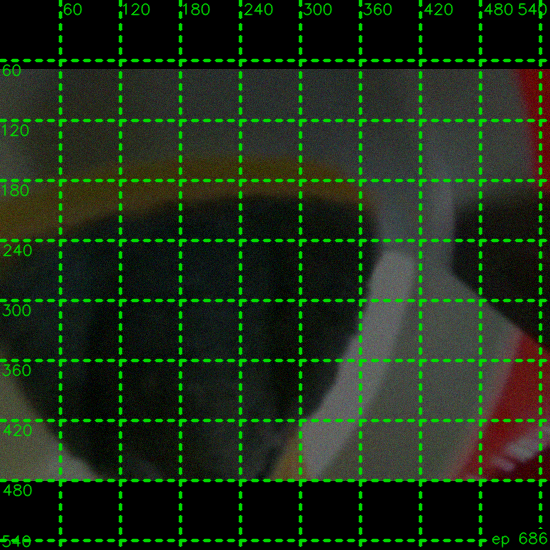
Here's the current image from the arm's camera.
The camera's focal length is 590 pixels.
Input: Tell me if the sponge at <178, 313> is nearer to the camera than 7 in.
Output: Yes
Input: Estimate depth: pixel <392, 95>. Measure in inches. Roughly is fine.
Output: 5 in
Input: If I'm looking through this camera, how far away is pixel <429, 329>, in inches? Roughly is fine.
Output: 6 in
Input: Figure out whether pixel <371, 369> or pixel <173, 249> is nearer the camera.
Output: Pixel <173, 249>
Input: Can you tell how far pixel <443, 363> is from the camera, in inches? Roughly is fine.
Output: 7 in
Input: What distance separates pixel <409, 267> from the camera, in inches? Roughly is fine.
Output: 6 in
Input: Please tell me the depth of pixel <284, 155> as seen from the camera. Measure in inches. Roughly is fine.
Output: 5 in
